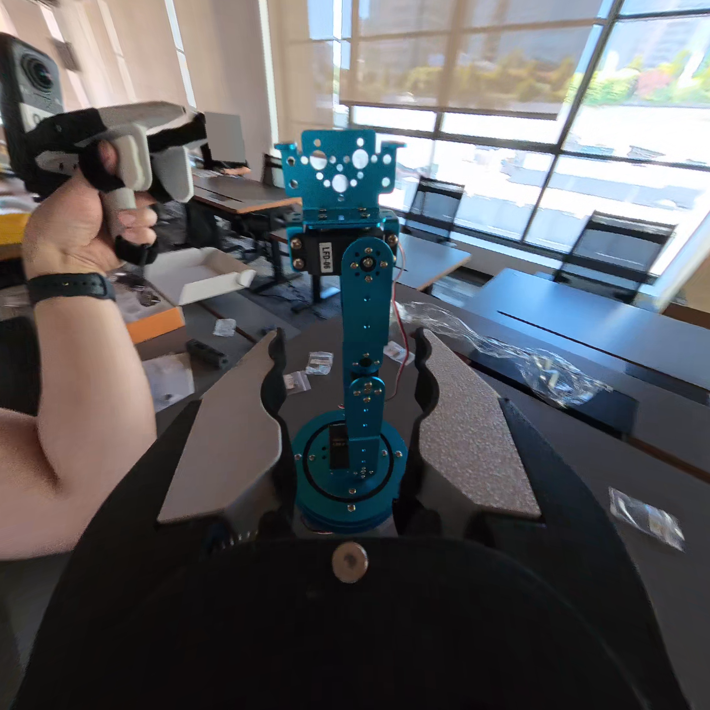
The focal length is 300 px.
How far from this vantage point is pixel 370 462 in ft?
0.838

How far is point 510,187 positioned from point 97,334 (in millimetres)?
3696

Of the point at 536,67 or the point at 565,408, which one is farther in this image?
the point at 536,67

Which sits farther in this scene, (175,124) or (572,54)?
(572,54)

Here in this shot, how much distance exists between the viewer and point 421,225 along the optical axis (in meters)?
2.561

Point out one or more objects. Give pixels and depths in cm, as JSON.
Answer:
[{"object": "table", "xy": [576, 318], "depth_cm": 146.5}]

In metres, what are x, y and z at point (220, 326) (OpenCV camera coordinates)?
(-0.528, -0.111, 1.170)

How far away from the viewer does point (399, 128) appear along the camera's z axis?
3403 mm

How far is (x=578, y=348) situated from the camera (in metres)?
1.269

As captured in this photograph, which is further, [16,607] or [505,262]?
[505,262]

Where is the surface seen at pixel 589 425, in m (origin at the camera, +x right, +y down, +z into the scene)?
(0.346, 0.103, 0.440)

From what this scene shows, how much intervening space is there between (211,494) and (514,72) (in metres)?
3.815

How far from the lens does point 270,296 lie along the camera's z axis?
2789 mm

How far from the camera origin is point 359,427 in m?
0.224

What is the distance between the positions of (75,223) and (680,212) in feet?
12.091

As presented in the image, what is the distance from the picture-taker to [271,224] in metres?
2.580

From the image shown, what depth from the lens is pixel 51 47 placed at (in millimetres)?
4431

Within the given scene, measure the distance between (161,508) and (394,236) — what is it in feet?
0.466
